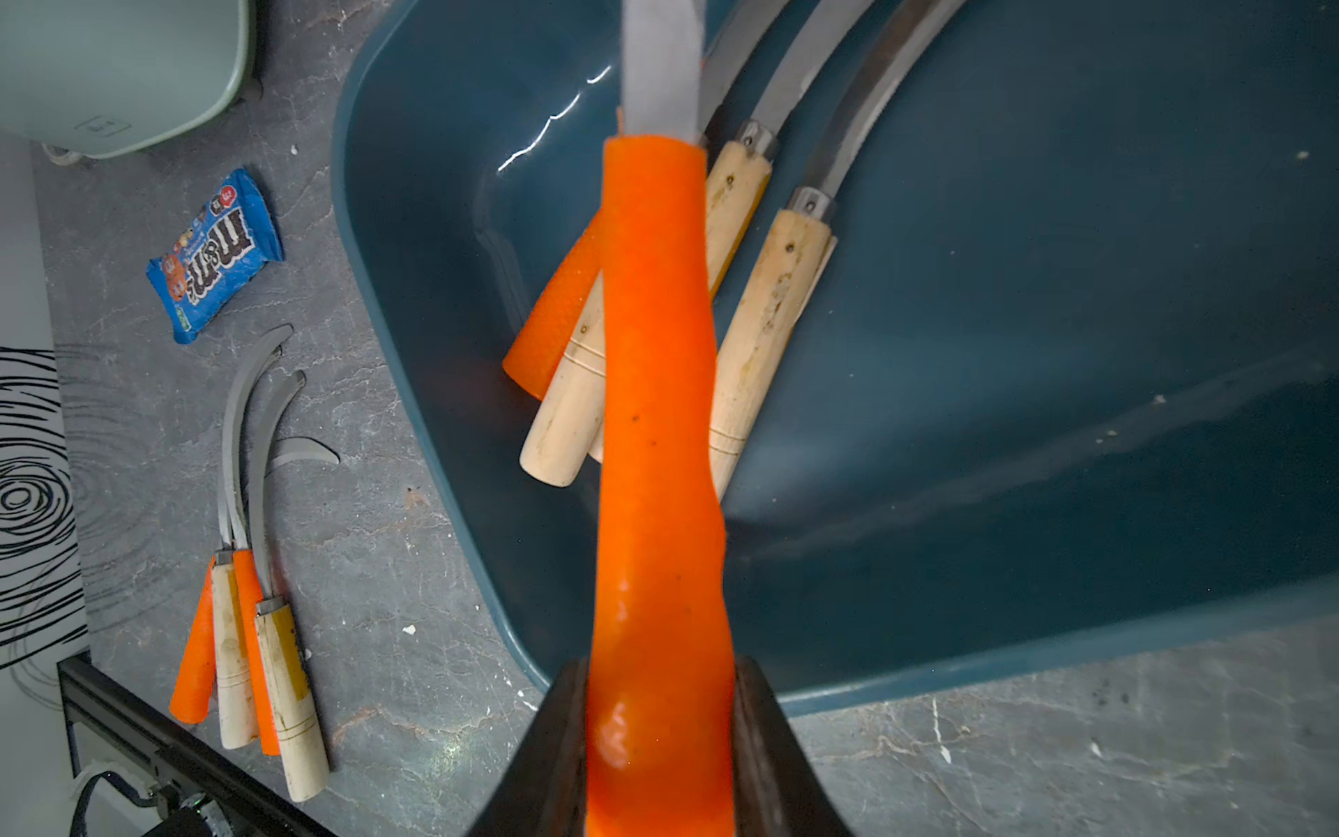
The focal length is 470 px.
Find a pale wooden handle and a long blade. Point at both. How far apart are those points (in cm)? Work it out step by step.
Pale wooden handle: at (286, 678), depth ≈ 33.5 cm
Long blade: at (890, 59), depth ≈ 15.1 cm
Gap in the image plane ≈ 44.2 cm
Depth gap = 33.5 - 15.1 = 18.4 cm
Distance = √(gap in the image plane² + depth gap²) = √(44.2² + 18.4²) = 47.9 cm
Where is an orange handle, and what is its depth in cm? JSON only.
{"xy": [662, 655], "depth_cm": 7.3}
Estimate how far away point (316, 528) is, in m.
0.327
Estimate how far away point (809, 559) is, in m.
0.189
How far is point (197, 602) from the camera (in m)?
0.404
